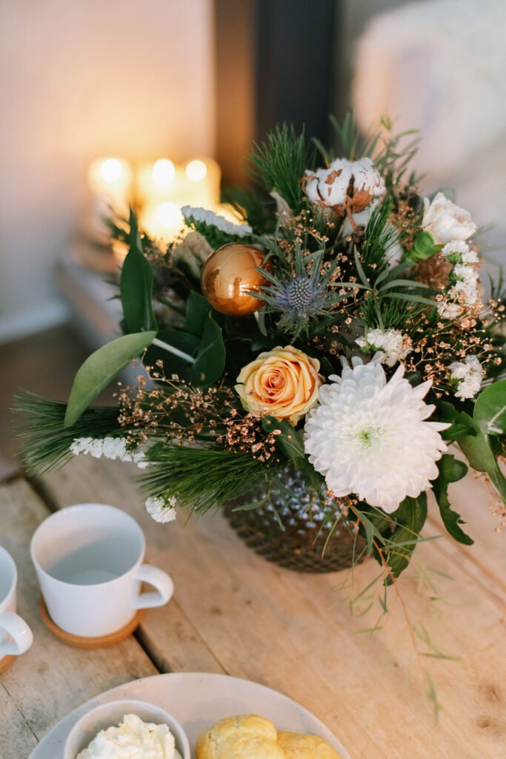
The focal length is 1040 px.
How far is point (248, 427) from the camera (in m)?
0.770
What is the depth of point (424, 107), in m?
1.247
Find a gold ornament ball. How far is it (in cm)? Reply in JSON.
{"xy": [233, 279], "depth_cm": 77.5}
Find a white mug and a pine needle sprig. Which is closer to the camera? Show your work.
White mug: pixel (94, 570), depth ≈ 88.2 cm
Pine needle sprig: pixel (202, 475), depth ≈ 76.4 cm
Compare the depths: 76.4 < 88.2
Closer to the camera: pine needle sprig
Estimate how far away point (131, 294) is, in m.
0.833
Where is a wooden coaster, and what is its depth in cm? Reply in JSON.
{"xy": [89, 640], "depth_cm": 83.1}
